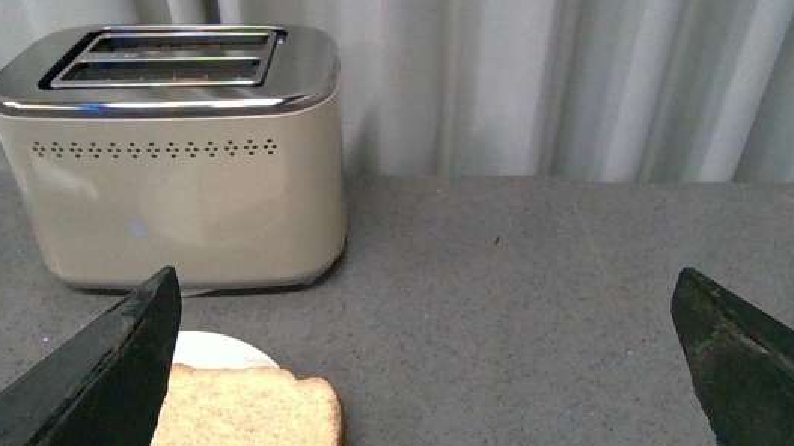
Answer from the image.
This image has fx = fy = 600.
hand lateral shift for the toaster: 14.5 cm to the left.
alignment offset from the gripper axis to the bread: 7.4 cm to the left, then 25.5 cm down.
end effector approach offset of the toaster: 27.7 cm.
